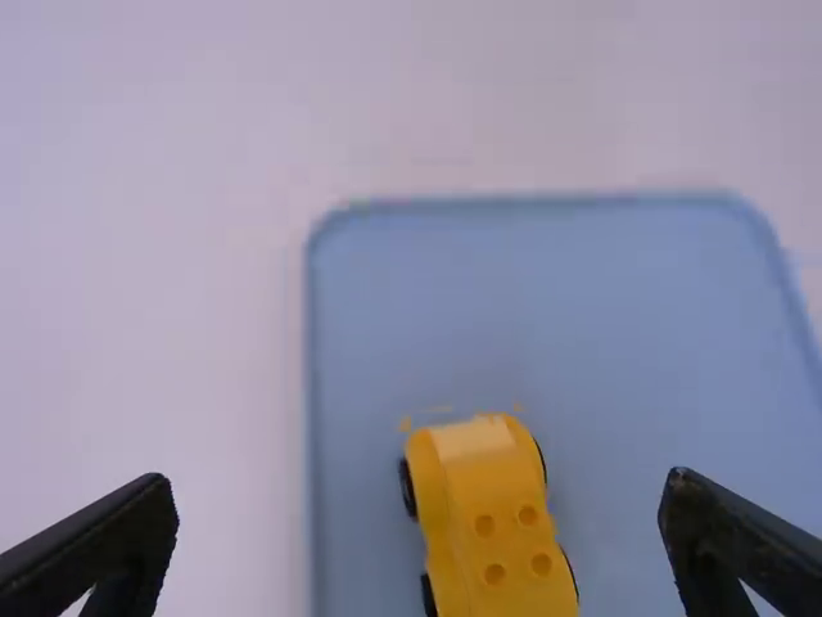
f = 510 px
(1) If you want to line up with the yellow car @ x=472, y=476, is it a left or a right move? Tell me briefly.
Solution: The yellow car @ x=472, y=476? right.
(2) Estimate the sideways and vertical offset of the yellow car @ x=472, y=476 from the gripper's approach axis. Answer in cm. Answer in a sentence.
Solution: Shift 2.0cm to the right and 5.7cm down.
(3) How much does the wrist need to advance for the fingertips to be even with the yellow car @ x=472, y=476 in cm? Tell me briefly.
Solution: Estimated 6.6cm.
